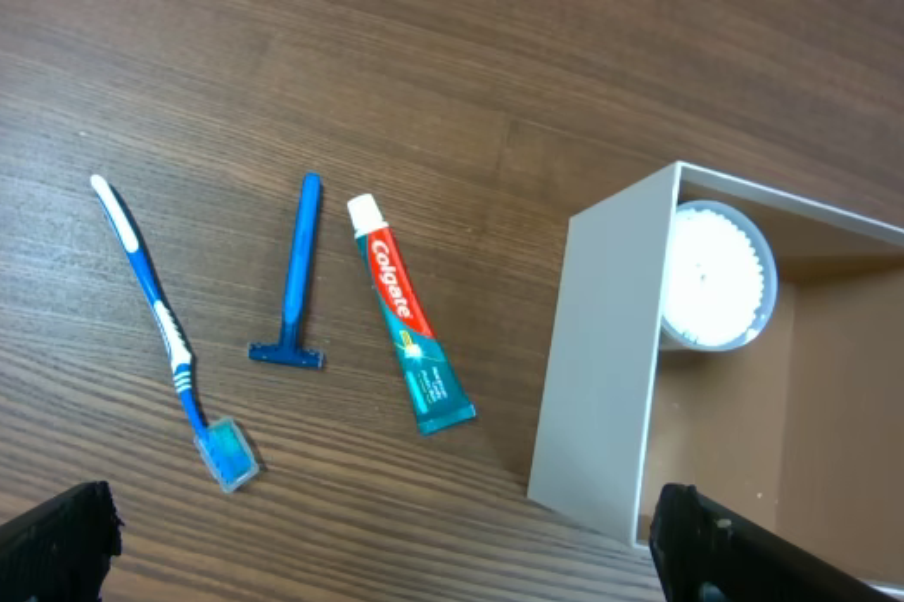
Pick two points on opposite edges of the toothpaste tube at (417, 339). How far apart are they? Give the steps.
Actual size ≈ 14.4 cm
Edge pixels: (364, 194), (449, 424)
Apparent size = √((449 − 364)² + (424 − 194)²) = 245 px
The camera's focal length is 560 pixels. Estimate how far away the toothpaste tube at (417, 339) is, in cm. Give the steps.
Distance = focal length × actual size / apparent size = 560 × 14.4 / 245 = 32.9 cm
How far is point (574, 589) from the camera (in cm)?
34.4
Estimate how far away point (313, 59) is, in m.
0.351
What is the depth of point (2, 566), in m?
0.069
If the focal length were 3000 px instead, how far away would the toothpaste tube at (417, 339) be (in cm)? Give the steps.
Distance = focal length × actual size / apparent size = 3000 × 14.4 / 245 = 176.3 cm
